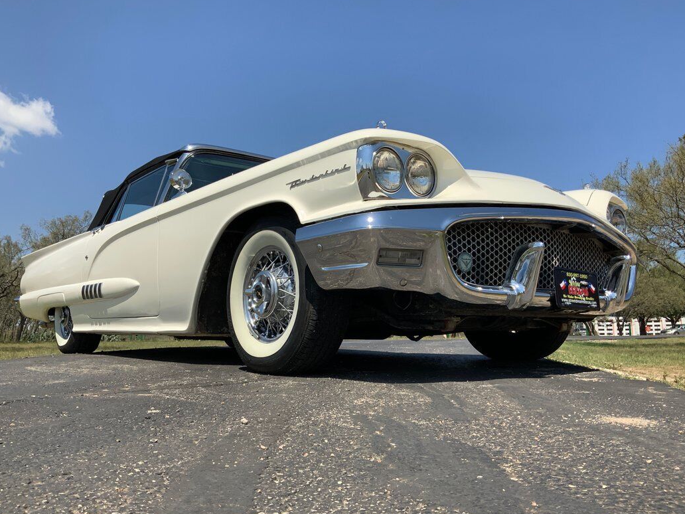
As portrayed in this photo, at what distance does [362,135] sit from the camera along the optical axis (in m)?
2.72

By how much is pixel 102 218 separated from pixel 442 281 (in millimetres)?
4323

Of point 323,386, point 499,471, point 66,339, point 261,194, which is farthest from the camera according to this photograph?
point 66,339

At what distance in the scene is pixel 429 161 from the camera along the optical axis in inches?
114

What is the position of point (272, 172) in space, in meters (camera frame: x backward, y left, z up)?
(-3.18, 0.41, 0.49)

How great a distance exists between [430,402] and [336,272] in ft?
2.54

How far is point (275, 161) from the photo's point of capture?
320 centimetres

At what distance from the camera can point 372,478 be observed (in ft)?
4.63

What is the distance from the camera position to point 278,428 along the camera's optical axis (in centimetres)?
191

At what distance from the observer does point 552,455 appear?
5.35 ft

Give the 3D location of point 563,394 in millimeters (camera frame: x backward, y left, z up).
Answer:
(-2633, -1076, -669)

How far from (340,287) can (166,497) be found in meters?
1.55

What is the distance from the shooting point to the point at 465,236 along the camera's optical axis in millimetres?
2858

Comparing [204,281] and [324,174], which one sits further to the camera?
[204,281]

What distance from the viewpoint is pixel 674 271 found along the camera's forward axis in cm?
1751

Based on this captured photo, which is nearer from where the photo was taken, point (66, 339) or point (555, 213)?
point (555, 213)

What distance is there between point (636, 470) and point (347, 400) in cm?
116

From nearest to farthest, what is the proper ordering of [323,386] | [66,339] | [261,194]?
[323,386] < [261,194] < [66,339]

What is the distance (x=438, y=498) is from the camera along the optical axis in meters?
1.29

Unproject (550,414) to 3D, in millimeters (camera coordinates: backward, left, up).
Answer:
(-2188, -840, -634)

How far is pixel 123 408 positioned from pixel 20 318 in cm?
4084

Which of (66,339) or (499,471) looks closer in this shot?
(499,471)

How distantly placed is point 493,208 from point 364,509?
6.50 ft
